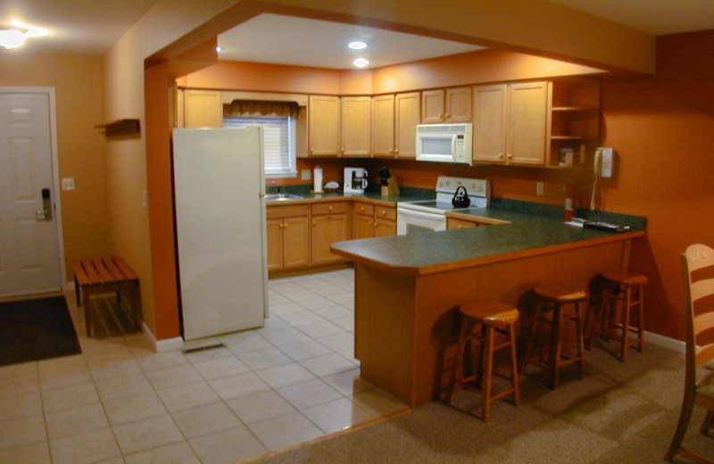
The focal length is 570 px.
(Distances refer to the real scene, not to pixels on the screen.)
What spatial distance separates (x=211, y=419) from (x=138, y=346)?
1428 mm

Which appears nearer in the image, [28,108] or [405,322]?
[405,322]

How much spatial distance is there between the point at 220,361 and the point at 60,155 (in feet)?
10.0

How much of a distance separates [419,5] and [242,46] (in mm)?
2835

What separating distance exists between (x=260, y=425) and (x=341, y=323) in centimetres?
178

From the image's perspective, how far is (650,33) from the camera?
4.04 metres

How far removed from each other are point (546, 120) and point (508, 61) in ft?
2.19

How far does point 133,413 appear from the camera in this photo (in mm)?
3211

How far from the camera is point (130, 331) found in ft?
15.1

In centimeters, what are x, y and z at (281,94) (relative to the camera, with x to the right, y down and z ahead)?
(-85, -155, 637)

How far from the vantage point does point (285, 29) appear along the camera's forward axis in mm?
4352

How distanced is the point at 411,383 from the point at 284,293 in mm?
2715

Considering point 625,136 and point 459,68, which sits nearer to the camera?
point 625,136

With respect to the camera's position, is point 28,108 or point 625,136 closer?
point 625,136

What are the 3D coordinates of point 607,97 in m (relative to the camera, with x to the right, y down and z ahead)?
(1.97, -1.06, 4.47)

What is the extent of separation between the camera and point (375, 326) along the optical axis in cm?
349

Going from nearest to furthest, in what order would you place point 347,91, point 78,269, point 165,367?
point 165,367
point 78,269
point 347,91

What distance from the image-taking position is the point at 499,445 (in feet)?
9.37

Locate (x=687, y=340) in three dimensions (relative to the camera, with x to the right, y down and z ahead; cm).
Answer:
(150, 49, 258)

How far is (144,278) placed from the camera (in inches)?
172

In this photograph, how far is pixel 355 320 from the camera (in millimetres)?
3680

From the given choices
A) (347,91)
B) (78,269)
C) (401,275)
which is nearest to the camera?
(401,275)

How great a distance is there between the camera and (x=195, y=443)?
2885 mm
